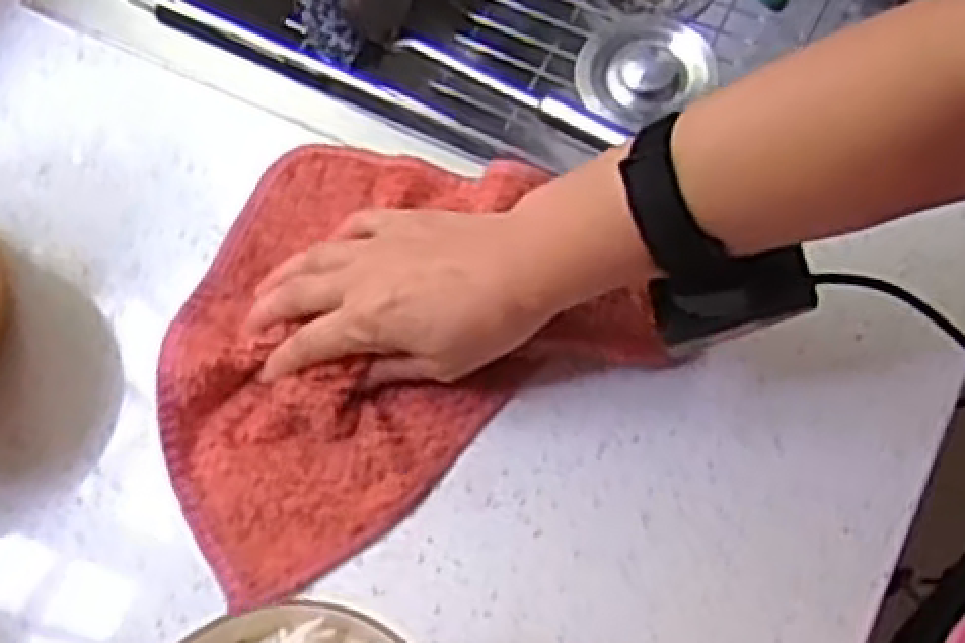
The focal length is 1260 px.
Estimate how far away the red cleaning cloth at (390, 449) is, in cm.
61.1
